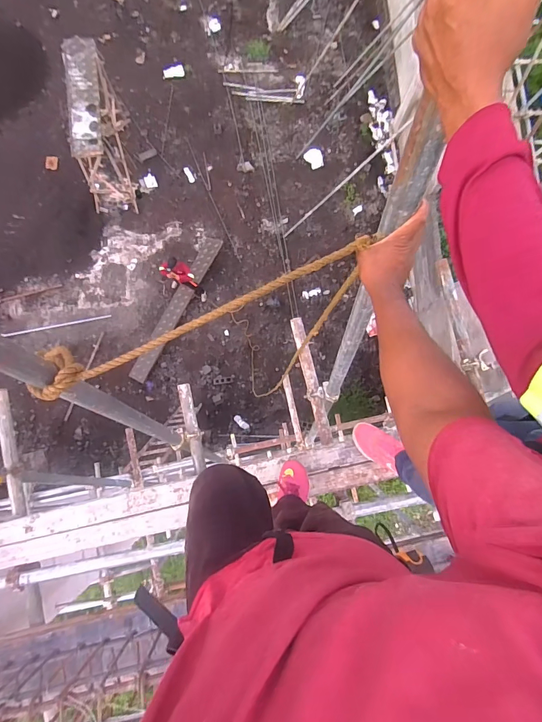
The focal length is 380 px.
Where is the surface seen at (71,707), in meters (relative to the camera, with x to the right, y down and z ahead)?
(-0.553, 0.961, 1.027)

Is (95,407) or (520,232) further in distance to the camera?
(95,407)

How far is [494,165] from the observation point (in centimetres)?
33.2

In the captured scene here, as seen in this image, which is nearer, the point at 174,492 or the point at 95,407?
the point at 95,407

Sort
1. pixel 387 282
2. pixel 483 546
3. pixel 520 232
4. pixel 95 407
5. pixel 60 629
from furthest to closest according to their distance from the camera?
pixel 60 629 → pixel 95 407 → pixel 387 282 → pixel 520 232 → pixel 483 546

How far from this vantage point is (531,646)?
0.180 meters

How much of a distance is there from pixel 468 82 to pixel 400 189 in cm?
19.8

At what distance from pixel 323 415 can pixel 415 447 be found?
1.150m

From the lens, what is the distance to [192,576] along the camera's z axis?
628mm

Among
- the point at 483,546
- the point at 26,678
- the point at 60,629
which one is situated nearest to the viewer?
the point at 483,546

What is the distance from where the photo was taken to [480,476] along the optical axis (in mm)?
290

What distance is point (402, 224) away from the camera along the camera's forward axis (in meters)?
0.587

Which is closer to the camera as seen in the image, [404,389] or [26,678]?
[404,389]

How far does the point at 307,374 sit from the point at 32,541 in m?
1.227

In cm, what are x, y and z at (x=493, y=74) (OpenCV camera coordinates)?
(19.2, -24.7, 32.8)

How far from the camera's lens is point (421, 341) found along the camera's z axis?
1.582 feet

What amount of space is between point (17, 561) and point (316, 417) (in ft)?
4.197

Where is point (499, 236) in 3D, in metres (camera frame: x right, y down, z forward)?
(0.200, -0.109, 0.332)

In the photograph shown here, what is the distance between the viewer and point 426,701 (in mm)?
173

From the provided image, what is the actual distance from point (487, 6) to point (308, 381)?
1.307 m

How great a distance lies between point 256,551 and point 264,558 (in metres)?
0.040

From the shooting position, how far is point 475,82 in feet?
1.096

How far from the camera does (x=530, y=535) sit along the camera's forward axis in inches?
9.11
